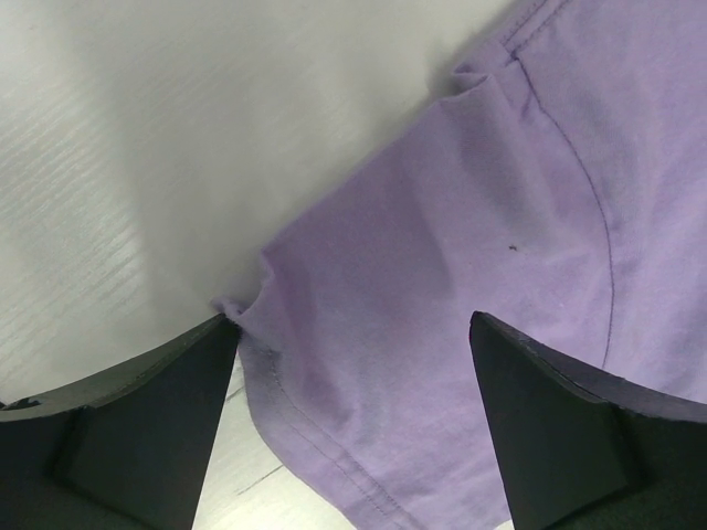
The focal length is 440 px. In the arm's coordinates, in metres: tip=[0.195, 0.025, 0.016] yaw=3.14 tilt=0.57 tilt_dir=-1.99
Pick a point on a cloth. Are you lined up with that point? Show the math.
Cloth: at (538, 201)
Going straight down, the gripper lands at: (345, 310)
Gap right in the picture: about 0.073 m
Gap up in the picture: about 0.036 m
Picture right, in the arm's axes = (cos(yaw), sin(yaw)) = (cos(3.14), sin(3.14)) = (-1.000, 0.002)
Picture up, in the arm's axes = (-sin(yaw), cos(yaw)) = (-0.002, -1.000)
Move = gap right * picture right + gap up * picture up = 0.073 * (-1.000, 0.002) + 0.036 * (-0.002, -1.000) = (-0.073, -0.036) m
Target = tip + move = (0.195, 0.025) + (-0.073, -0.036) = (0.122, -0.011) m
Length of the move = sqrt((-0.073)^2 + (-0.036)^2) = 0.081 m
Lined up (within 0.02 m)? 0.081 >= 0.02, so no
